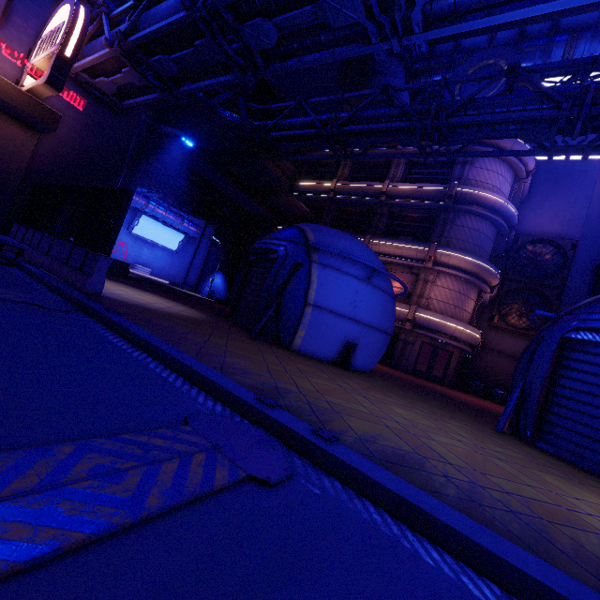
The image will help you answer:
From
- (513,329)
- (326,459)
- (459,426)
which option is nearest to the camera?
(326,459)

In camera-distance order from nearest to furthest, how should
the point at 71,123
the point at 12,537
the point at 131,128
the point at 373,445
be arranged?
the point at 12,537
the point at 373,445
the point at 71,123
the point at 131,128

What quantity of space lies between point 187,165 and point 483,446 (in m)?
25.0

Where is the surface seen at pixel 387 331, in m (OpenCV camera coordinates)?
(3.44, 1.23, 11.77)

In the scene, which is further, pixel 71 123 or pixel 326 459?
pixel 71 123

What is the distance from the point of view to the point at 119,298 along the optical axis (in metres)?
8.39

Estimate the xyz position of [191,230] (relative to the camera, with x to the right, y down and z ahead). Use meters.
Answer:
(-14.91, -9.62, 41.31)

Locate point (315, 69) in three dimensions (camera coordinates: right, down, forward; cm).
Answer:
(146, -2174, 2834)

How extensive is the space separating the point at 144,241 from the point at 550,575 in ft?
149

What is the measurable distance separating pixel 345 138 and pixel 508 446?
1496cm

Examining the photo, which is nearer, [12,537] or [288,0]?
[12,537]

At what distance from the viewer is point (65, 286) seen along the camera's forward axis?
6980 millimetres

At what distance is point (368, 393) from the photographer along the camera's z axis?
7.14 metres

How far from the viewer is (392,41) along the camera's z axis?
7.40m

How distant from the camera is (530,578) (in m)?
1.96

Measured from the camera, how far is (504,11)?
20.2 ft

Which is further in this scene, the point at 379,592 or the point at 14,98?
the point at 14,98

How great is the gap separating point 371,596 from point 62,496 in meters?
1.64

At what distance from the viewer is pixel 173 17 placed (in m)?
9.14

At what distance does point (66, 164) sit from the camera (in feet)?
50.1

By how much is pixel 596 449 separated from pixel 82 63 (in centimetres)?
2204

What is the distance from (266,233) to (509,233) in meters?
20.5

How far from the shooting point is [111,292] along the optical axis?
9164 millimetres
